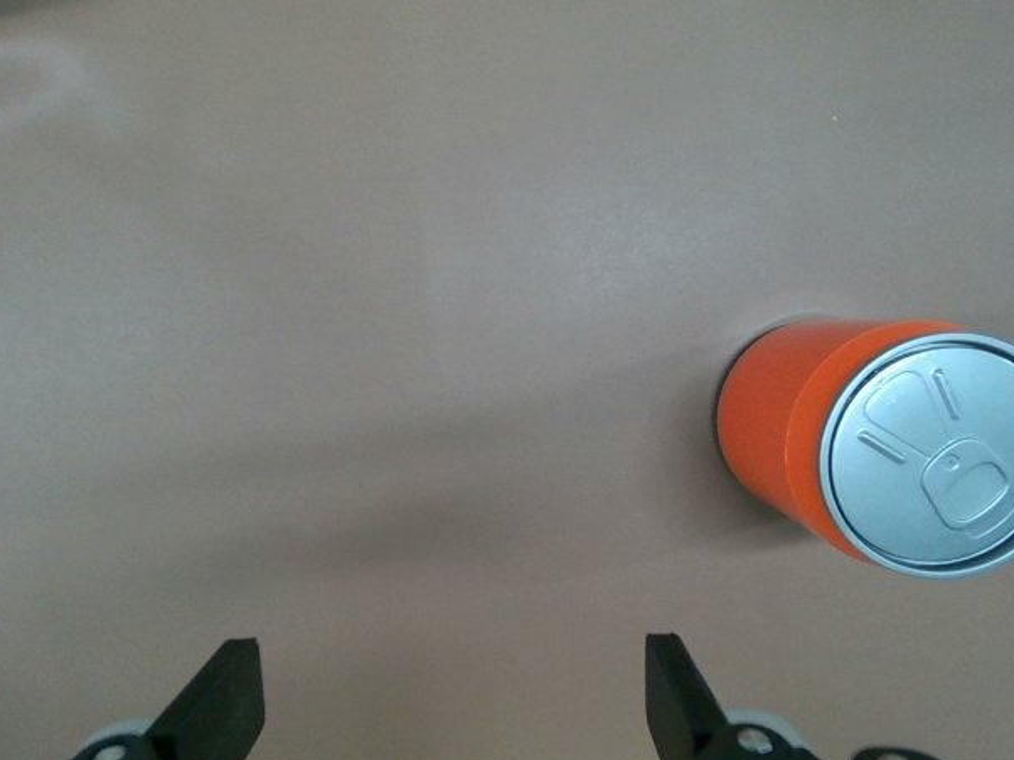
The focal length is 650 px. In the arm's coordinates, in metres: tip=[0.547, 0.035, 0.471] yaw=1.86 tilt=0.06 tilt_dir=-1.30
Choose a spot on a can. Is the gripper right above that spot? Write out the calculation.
Can: pixel (885, 433)
Going straight down, the gripper lands at: (511, 412)
Gap right in the picture ~ 0.249 m
Gap up in the picture ~ 0.008 m (measured parallel to the ground, though from here the point appears below the landing spot)
Picture right, in the arm's axes = (cos(yaw), sin(yaw)) = (cos(1.86), sin(1.86)) = (-0.285, 0.958)
Picture up, in the arm's axes = (-sin(yaw), cos(yaw)) = (-0.958, -0.285)
Move = gap right * picture right + gap up * picture up = 0.249 * (-0.285, 0.958) + 0.008 * (-0.958, -0.285) = (-0.079, 0.236) m
Target = tip + move = (0.547, 0.035) + (-0.079, 0.236) = (0.468, 0.271) m
Distance to move = sqrt((-0.079)**2 + 0.236**2) = 0.249 m
Lined up (within 0.02 m)? 0.249 >= 0.02, so no
